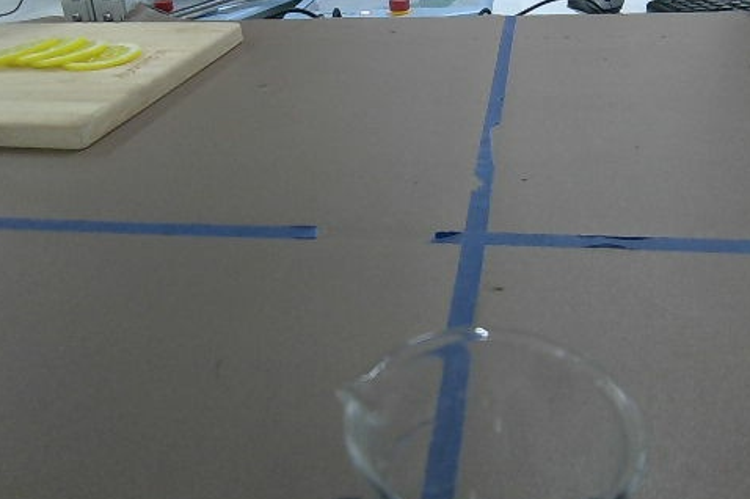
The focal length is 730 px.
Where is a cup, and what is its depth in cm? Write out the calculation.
Location: (477, 424)
Edge pixels: (344, 425), (640, 425)
Size in the image = 640 − 344 = 296 px
Physical size ≈ 7.8 cm
Depth = focal length × physical size / size in the image = 730 × 7.8 / 296 = 19.2 cm
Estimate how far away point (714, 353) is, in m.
0.243
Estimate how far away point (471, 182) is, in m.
0.369
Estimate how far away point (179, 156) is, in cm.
41.6
